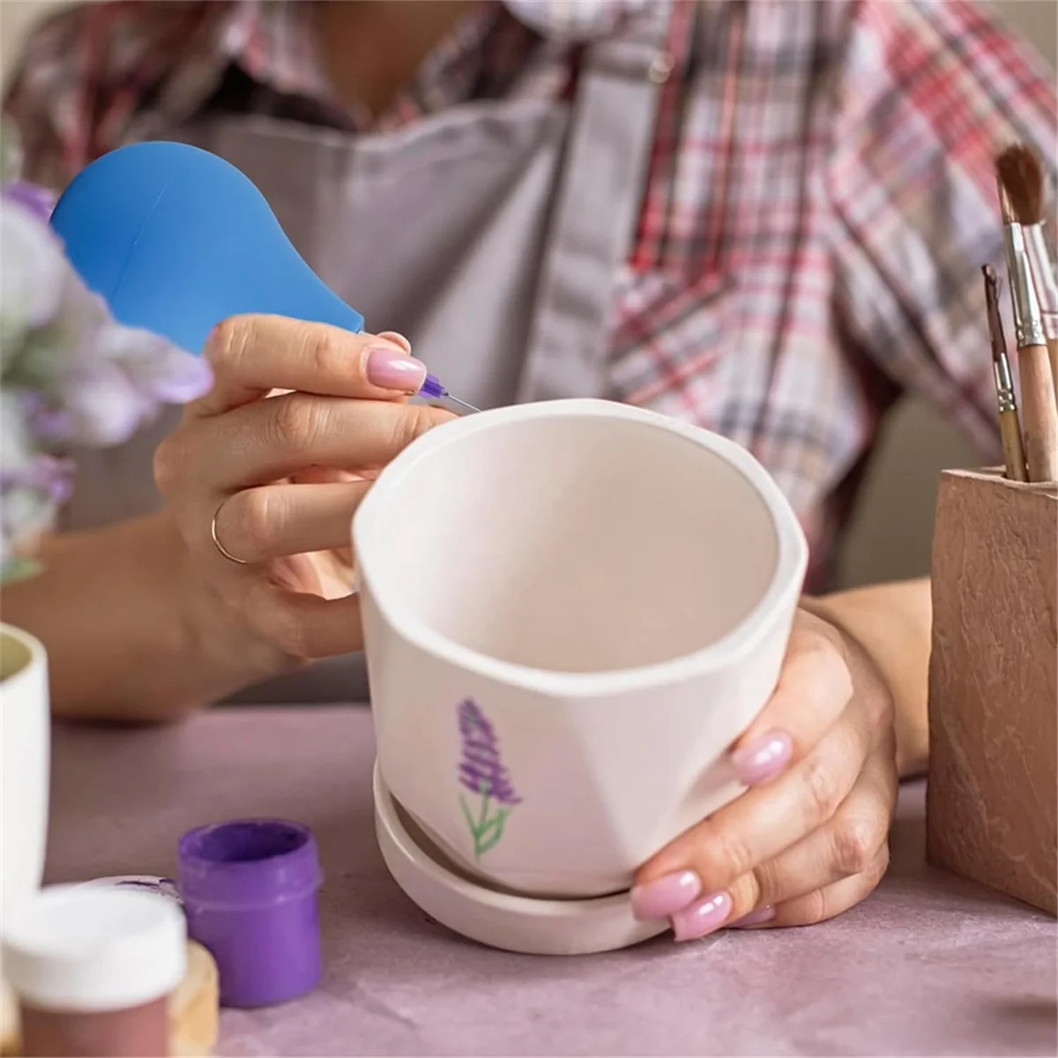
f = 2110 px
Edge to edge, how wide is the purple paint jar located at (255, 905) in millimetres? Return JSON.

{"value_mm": 29}

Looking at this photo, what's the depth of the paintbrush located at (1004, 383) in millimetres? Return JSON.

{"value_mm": 520}

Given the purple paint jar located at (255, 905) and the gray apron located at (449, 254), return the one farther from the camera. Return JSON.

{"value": "gray apron"}

